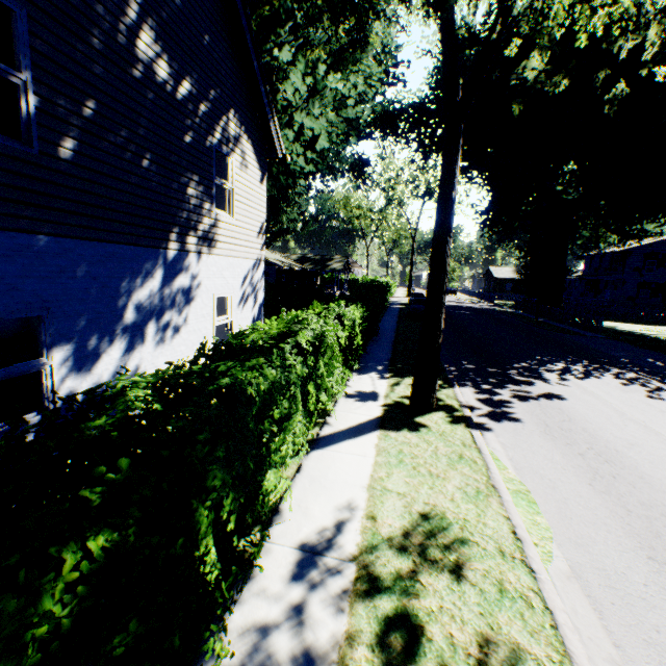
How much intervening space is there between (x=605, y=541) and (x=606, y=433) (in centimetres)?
429

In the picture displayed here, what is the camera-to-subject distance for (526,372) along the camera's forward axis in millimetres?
12703

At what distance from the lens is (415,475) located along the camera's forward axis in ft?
17.8

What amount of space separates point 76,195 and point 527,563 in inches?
296

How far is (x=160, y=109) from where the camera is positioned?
6086 millimetres

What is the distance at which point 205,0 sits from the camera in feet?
23.0

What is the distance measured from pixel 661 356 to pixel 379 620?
2202cm

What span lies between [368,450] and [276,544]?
103 inches

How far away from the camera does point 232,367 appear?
464 centimetres

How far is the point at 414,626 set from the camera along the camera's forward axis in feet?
10.0

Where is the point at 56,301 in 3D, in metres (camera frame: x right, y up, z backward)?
(-3.80, 0.44, -4.59)

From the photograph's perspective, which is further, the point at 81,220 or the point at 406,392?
the point at 406,392

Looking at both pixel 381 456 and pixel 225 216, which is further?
pixel 225 216

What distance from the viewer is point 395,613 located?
3.17 m

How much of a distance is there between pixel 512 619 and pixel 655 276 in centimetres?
5287

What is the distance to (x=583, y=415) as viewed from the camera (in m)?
8.68

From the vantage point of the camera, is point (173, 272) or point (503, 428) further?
point (503, 428)

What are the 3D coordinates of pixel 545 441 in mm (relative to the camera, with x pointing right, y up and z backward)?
(4548, -2324, -7117)

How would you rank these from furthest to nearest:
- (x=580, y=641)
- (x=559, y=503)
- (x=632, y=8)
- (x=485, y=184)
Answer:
1. (x=485, y=184)
2. (x=632, y=8)
3. (x=559, y=503)
4. (x=580, y=641)

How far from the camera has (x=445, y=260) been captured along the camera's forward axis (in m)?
7.41

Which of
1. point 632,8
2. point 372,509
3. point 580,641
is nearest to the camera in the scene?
point 580,641

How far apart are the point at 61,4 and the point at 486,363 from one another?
48.0 feet

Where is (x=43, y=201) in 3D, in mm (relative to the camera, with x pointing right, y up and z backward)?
(-3736, 1697, -4293)
